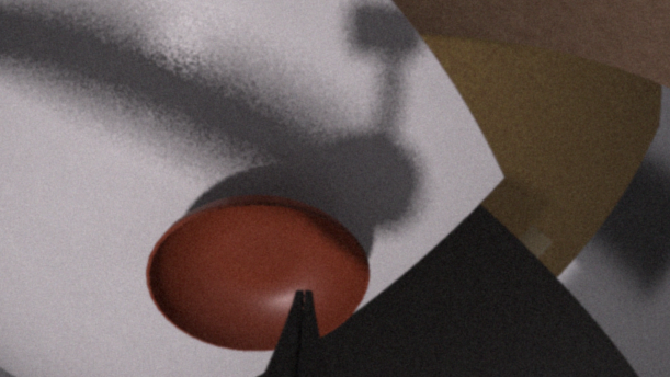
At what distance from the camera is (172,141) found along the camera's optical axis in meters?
0.190

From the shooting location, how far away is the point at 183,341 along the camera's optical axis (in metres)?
0.311

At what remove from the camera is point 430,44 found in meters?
1.107

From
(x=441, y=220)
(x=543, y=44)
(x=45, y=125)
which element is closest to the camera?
(x=45, y=125)

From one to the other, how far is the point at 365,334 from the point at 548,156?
1967 mm

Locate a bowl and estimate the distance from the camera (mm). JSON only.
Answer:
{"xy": [254, 270], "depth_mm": 268}

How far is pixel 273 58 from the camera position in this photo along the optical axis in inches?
7.14

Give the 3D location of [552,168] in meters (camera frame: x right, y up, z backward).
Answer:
(1.759, 0.163, -1.788)

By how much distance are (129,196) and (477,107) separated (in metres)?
1.546

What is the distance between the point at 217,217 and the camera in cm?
22.0

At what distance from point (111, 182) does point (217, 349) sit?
28.1 cm

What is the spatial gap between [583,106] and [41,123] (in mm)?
2775

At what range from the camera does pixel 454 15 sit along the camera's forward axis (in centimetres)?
51.1

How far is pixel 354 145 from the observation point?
23.2cm

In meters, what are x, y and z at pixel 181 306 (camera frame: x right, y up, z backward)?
(-0.149, -0.115, -0.227)

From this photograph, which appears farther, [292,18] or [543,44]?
[543,44]

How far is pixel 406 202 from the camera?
27.8cm

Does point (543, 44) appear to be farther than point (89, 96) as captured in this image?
Yes
